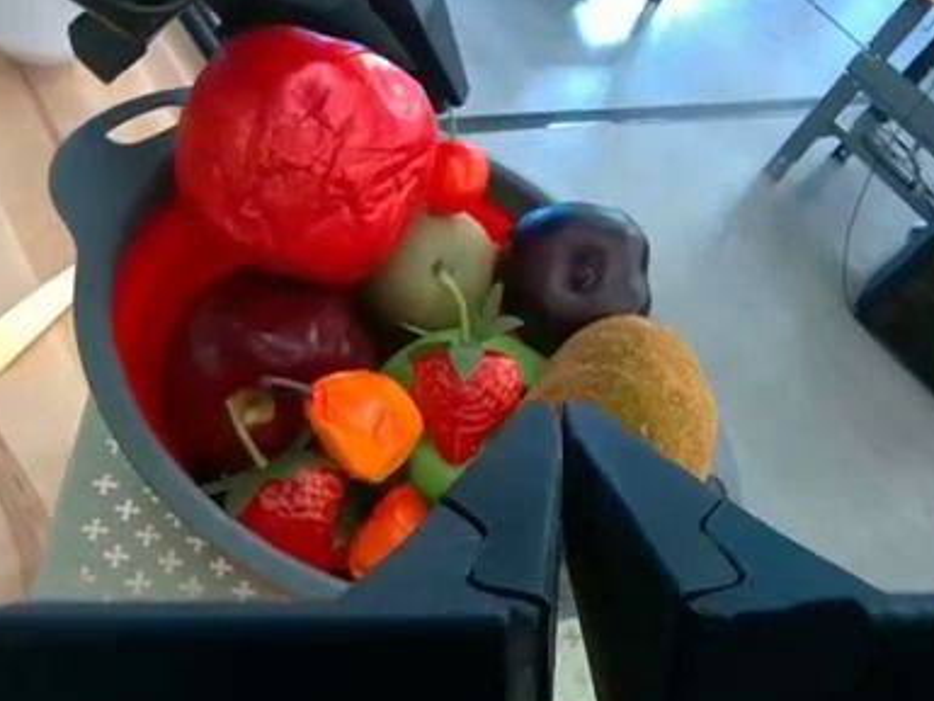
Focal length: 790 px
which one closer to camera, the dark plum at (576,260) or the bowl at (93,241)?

It looks like the bowl is nearer.

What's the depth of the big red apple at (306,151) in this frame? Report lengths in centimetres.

Roughly 22.4 centimetres from the viewpoint.

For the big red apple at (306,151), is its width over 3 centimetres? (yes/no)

Yes.

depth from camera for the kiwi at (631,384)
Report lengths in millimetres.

216 millimetres.

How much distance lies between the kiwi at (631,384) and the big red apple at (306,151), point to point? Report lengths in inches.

approx 4.4 inches

